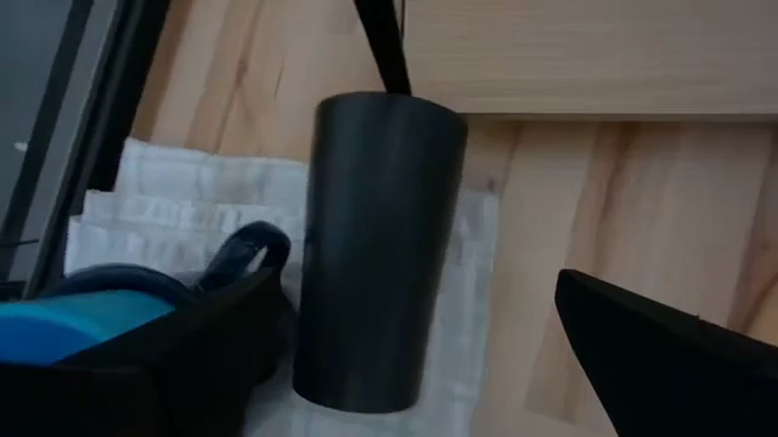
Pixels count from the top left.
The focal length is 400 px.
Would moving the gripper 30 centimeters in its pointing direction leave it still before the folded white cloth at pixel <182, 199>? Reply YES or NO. NO
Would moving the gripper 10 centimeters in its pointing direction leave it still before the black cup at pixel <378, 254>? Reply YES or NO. NO
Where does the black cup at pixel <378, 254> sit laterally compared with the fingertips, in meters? 0.016 to the left
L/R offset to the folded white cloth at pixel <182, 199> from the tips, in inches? 5.6 to the left
